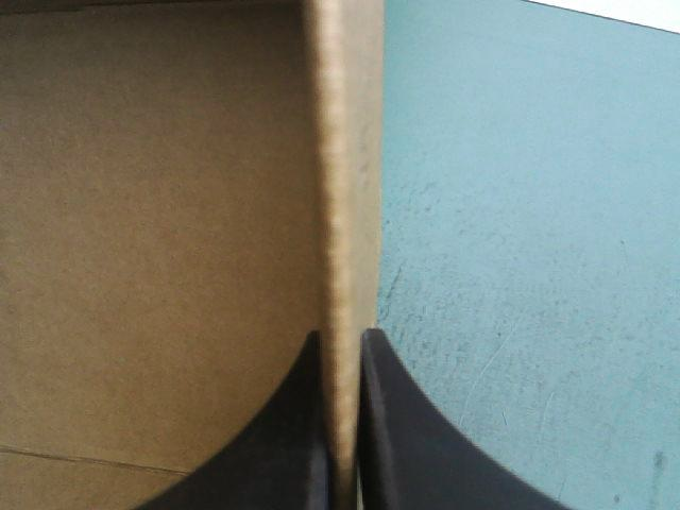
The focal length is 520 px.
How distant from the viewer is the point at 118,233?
191 millimetres

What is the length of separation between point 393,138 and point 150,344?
0.284m

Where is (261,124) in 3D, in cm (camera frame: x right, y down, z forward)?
(-2.6, -3.6, 17.7)

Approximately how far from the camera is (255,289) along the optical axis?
0.189 metres

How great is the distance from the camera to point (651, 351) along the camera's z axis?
35.9cm

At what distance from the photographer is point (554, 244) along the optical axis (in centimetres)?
39.0

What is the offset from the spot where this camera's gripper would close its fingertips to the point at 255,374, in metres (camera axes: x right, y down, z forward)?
(-0.032, 0.022, 0.073)

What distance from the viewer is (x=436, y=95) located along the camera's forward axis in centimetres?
44.5

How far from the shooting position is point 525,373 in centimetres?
35.5

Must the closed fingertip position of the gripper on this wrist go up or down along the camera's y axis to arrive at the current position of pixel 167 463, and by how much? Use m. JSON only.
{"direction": "down", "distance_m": 0.060}

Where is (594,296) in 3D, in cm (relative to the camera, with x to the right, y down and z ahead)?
(18.0, 4.7, 37.4)

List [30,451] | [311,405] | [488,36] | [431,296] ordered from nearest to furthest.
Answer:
[311,405] → [30,451] → [431,296] → [488,36]

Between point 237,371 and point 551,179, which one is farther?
point 551,179

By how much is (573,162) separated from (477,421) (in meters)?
0.215

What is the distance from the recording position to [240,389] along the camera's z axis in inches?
7.78

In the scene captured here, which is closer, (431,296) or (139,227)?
(139,227)

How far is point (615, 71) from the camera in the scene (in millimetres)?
450

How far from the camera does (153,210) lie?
18.7 cm

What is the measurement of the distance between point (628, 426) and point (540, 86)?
0.269 metres

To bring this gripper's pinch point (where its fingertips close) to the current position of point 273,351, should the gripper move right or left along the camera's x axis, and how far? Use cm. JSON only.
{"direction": "left", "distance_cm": 2.5}

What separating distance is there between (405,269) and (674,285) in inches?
7.46

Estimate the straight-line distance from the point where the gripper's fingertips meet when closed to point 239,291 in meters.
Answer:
0.078

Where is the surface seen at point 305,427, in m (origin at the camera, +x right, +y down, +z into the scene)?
(-0.005, 0.030, 0.079)

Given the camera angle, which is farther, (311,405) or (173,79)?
(173,79)

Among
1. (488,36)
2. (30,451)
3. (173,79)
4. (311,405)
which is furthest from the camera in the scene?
(488,36)

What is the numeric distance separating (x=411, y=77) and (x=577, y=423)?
0.294 m

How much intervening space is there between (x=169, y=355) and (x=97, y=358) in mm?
29
